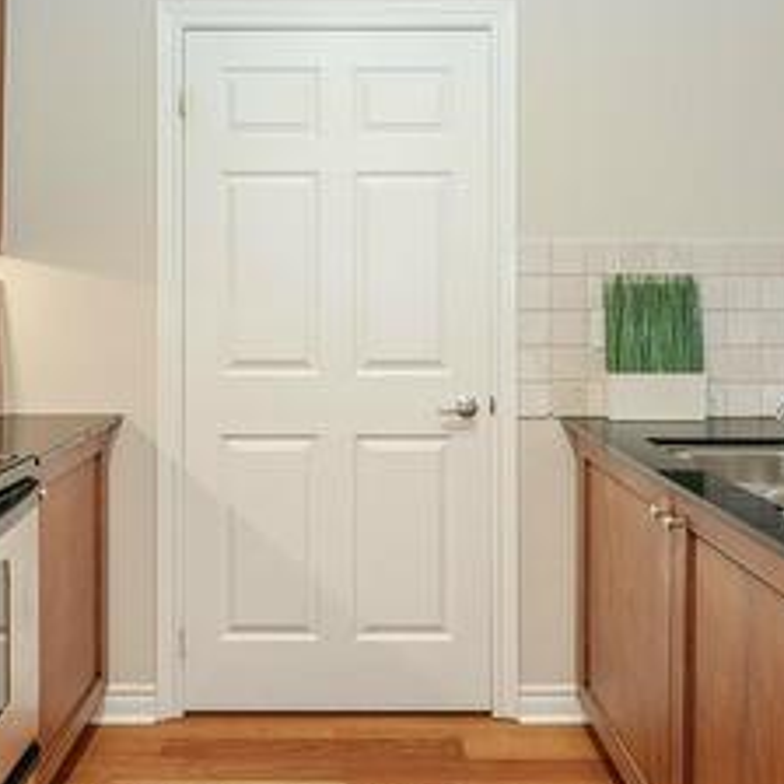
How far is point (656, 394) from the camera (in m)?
2.568
